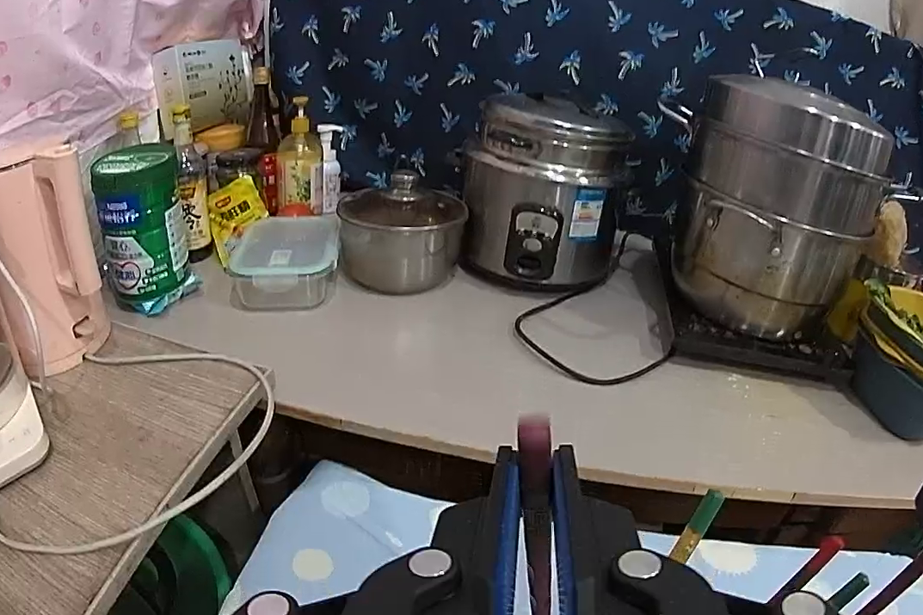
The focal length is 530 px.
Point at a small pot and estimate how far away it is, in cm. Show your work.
Position in the image: (403, 231)
Endpoints: (402, 169), (402, 293)
Size in pixels = 293 - 169 = 124 px
Actual size ≈ 17.4 cm
Distance = focal length * actual size / size in pixels = 530 * 17.4 / 124 = 74.4 cm
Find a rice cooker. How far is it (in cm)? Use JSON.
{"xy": [545, 174], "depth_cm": 68.0}
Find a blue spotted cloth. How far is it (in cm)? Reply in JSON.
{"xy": [393, 41], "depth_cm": 87.3}
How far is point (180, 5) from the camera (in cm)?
62.4
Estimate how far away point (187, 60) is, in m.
0.690
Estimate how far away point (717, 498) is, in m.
0.213
